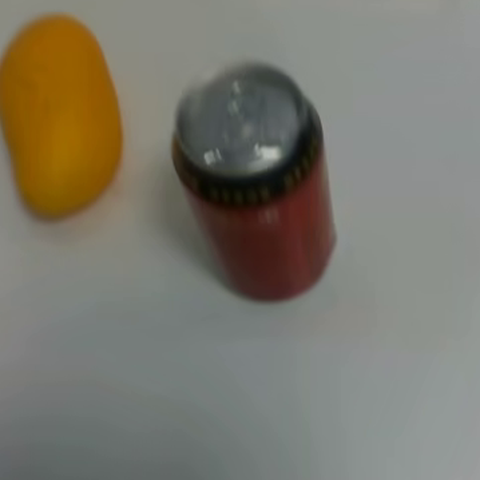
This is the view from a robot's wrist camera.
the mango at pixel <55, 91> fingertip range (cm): 34
